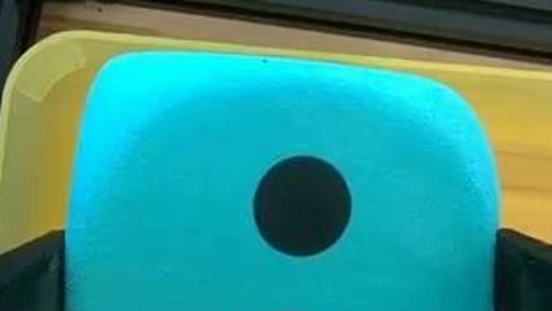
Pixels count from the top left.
how far between the teal die located at (280,276) and point (243,39)
In inches, please.
=> 5.1 inches.
What is the Euclidean distance between point (208,245) and point (83,14), in inches?
=> 5.6 inches.
Say the depth of the teal die located at (280,276). In inches, please.
=> 3.8 inches.
